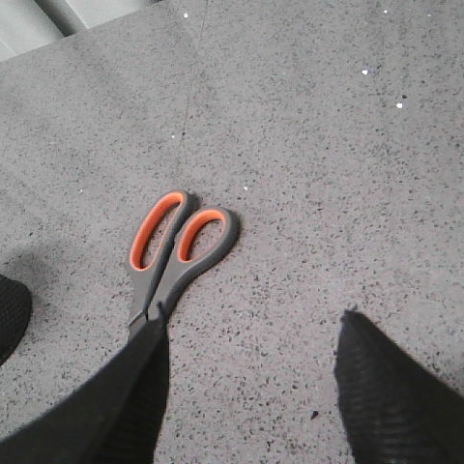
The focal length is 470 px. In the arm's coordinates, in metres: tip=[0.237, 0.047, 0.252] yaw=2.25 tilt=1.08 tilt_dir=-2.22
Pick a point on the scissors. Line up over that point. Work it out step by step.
Scissors: at (159, 280)
Going straight down, the gripper lands at: (386, 457)
Gap right in the picture ~ -0.124 m
Gap up in the picture ~ 0.117 m
Picture right, in the arm's axes = (cos(yaw), sin(yaw)) = (cos(2.25), sin(2.25)) = (-0.628, 0.778)
Picture up, in the arm's axes = (-sin(yaw), cos(yaw)) = (-0.778, -0.628)
Move = gap right * picture right + gap up * picture up = -0.124 * (-0.628, 0.778) + 0.117 * (-0.778, -0.628) = (-0.013, -0.170) m
New position = tip + move = (0.237, 0.047) + (-0.013, -0.170) = (0.224, -0.123) m
Distance to move = sqrt((-0.013)**2 + (-0.170)**2) = 0.170 m
Lined up before moving (within 0.02 m)? 0.170 >= 0.02, so no
